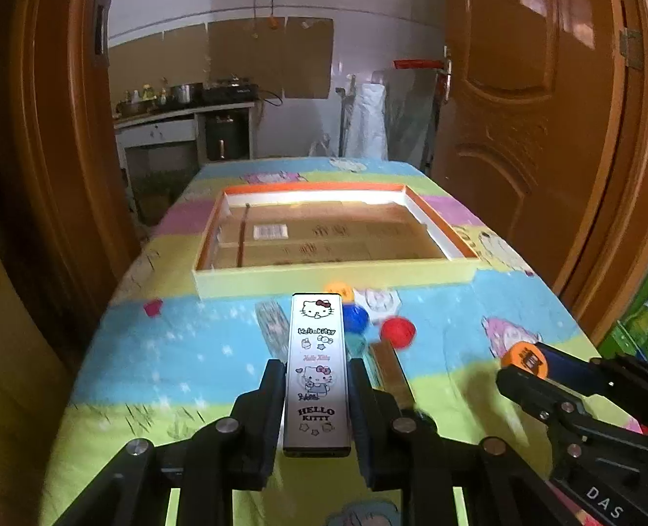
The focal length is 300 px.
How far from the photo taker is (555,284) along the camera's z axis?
0.55m

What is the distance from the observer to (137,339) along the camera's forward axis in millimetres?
222

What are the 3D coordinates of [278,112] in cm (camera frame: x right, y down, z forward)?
(-31.3, -108.5, 193.6)

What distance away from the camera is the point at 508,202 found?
0.73 meters

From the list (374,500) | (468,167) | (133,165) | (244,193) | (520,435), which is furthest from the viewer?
(133,165)

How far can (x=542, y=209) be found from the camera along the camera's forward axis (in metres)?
0.59

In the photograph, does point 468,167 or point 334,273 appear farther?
point 468,167

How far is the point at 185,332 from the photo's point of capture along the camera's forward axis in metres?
0.23

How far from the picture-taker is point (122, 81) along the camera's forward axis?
157.7 centimetres

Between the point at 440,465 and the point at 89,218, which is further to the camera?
the point at 89,218

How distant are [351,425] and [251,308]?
188mm

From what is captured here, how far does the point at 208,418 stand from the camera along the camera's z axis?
171 millimetres

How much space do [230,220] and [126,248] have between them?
0.15 meters

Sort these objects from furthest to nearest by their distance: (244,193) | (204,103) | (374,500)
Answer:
(204,103) → (244,193) → (374,500)

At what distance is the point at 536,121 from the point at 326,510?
33.72 inches

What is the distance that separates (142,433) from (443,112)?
1.33m

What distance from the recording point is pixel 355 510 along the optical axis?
12.8 cm

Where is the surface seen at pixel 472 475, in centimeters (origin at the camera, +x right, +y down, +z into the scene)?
(4.0, 5.5, 5.7)

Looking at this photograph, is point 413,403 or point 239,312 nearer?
point 413,403

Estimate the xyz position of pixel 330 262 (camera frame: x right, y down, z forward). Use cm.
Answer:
(0.7, -0.1, 33.2)

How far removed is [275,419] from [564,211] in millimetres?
720

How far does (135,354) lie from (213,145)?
174.2cm

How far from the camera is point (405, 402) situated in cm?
17.6
